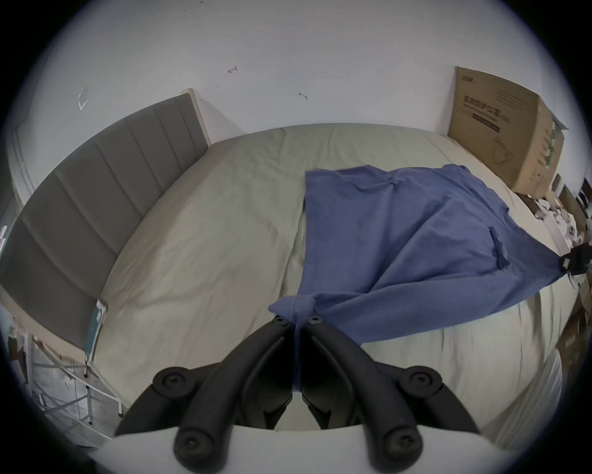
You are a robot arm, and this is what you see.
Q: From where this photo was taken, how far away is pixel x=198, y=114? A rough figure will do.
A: ~72 centimetres
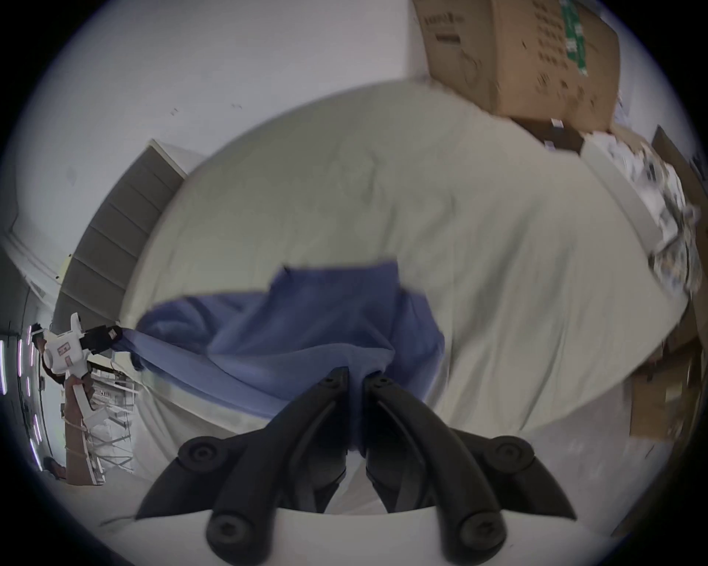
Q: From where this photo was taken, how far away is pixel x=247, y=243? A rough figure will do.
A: ~32 centimetres
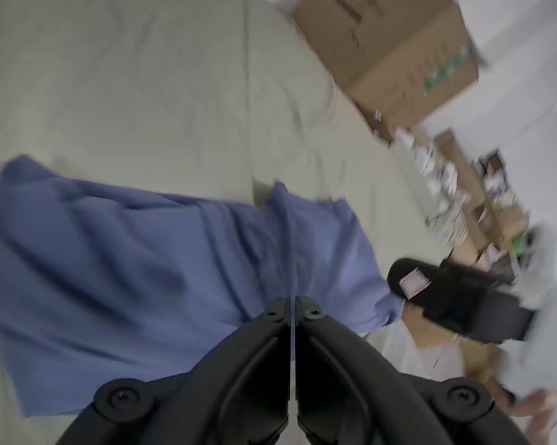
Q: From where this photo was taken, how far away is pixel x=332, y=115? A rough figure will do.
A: ~54 centimetres
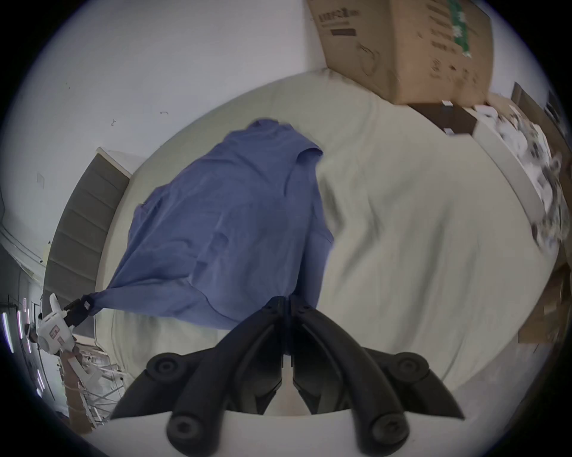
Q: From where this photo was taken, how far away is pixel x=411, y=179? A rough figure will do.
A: ~22 centimetres
